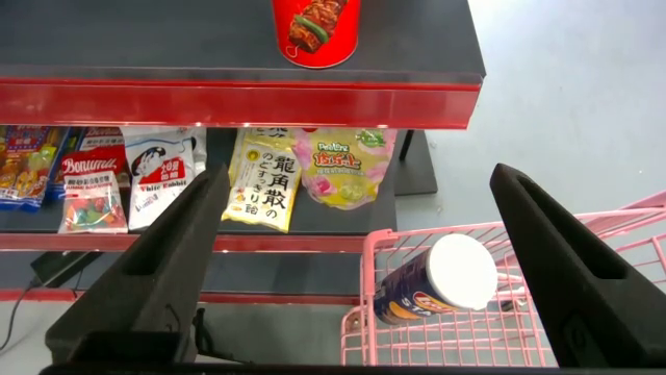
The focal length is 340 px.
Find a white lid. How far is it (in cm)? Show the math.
Position in the image: (461, 266)
Endpoints: (462, 234), (462, 307)
Apparent size = 307 − 234 = 73 px
Real size ≈ 6.5 cm
Depth = focal length × real size / apparent size = 340 × 6.5 / 73 = 30.3 cm
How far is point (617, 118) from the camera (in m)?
1.389
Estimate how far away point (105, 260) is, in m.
1.044
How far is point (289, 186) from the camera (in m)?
0.660
